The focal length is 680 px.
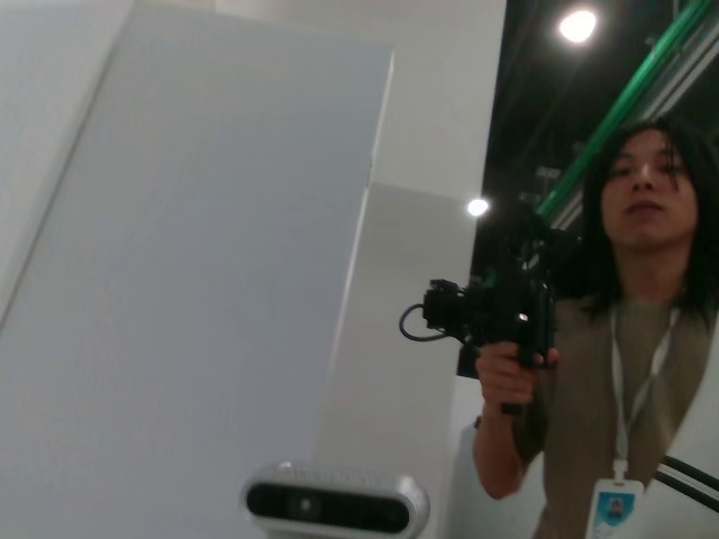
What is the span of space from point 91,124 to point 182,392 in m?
0.384

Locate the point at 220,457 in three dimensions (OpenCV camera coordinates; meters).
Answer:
(-0.144, 0.203, 0.752)

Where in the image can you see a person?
(630, 338)

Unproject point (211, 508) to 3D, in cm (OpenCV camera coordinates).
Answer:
(-14.9, 25.0, 73.1)

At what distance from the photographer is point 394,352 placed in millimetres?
1894

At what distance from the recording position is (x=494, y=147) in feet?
14.559

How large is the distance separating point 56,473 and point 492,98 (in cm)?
180.0

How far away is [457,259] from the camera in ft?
6.549

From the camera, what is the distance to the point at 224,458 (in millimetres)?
752

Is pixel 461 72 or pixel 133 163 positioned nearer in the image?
pixel 133 163

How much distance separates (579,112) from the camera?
12.793 ft

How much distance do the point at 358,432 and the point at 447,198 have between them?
2.442 ft

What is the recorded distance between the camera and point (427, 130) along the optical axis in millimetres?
2126

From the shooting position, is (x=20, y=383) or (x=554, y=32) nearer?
(x=20, y=383)

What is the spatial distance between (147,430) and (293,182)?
1.161ft

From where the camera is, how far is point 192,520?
0.725 metres

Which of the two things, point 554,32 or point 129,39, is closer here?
point 129,39

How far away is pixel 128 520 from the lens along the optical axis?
72.0cm
